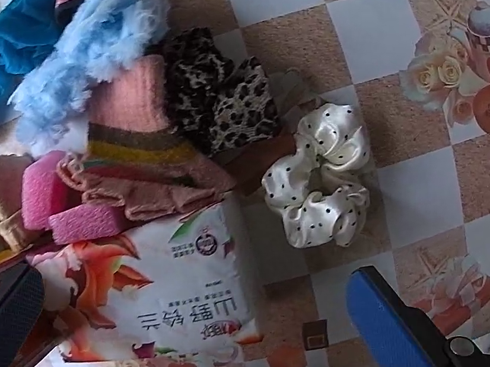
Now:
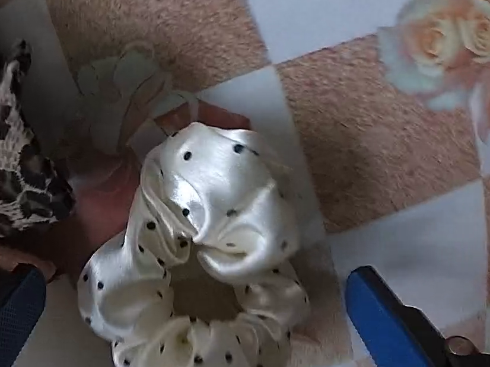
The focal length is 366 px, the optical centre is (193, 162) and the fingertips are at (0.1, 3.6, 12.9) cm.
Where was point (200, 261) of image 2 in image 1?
[322, 169]
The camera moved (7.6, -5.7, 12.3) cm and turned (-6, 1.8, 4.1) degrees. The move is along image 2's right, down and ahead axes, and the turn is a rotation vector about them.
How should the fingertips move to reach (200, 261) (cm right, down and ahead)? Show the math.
In image 1: (322, 169)
Lens distortion: small
Without the rotation = (322, 169) rotated by (6, -1.8, -4.1) degrees = (309, 122)
Shift in y = 122 - 261 = -139 px
Pixels from centre = 122 - 162 = -40 px
Depth = (focal length * move down - pixels from centre * move ahead) / shift = (366 * (-5.7) - (-40) * 12.3) / (-139) = (-2086.2 - (-492)) / (-139) = -1594.2 / (-139) = 11.5 cm
Right of the camera = (x - centre x) * depth / focal length = (200 - 193) * 11.5 / 366 = 0.2 cm
Down from the camera = (y - centre y) * depth / focal length = (261 - 162) * 11.5 / 366 = 3.1 cm
Offset = (right, down, depth) - fingertips = (0.2, 3.1, 11.5) - (0.1, 3.6, 12.9) = (0.1, -0.5, -1.4) cm
Between the fingers? yes
